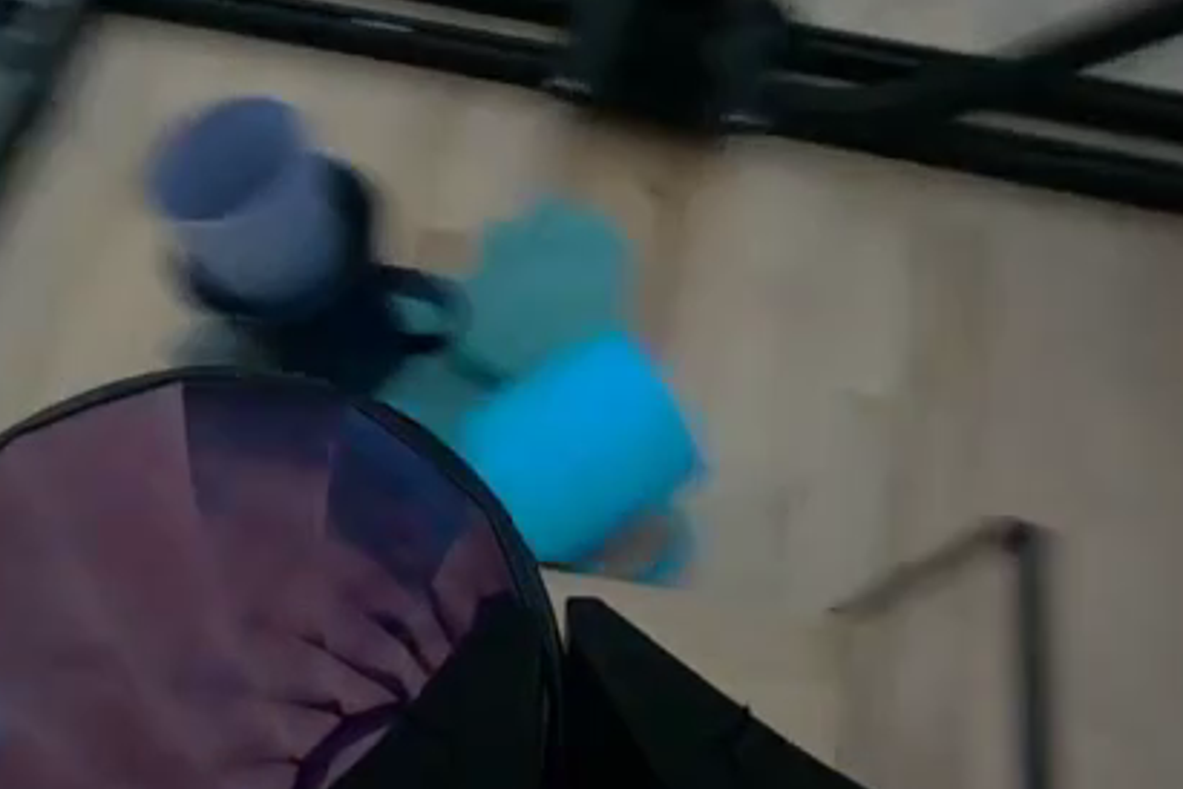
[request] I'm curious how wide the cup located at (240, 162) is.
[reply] About 2.8 in.
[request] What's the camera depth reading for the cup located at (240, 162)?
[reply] About 16.3 in.
